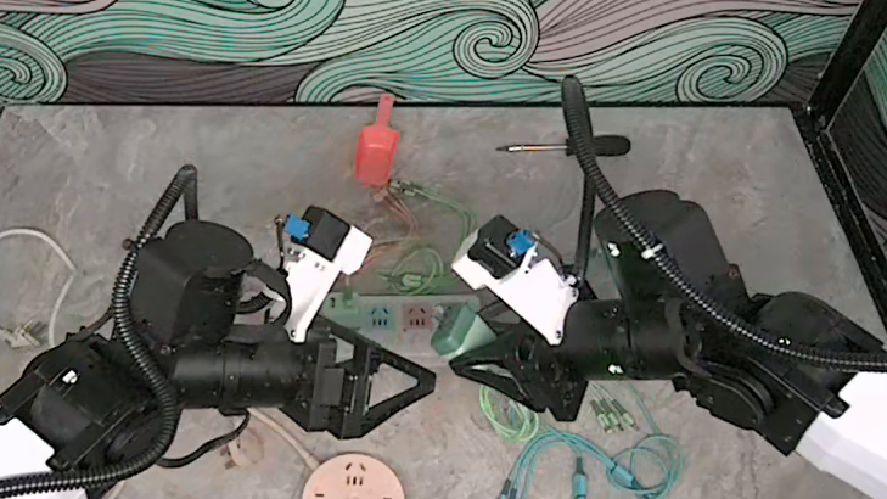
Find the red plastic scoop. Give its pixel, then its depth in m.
(380, 144), 1.180 m
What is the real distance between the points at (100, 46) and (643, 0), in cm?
72.3
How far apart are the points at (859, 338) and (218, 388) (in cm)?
39.0
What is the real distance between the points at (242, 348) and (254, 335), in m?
0.015
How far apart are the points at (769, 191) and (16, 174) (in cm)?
98.7
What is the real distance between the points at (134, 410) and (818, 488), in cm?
73.2
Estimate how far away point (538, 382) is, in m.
0.613
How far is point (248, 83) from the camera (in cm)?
124.2
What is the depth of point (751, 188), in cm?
115.5
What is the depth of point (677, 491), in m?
0.888
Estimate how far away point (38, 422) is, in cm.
49.7
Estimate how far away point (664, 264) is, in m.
0.525
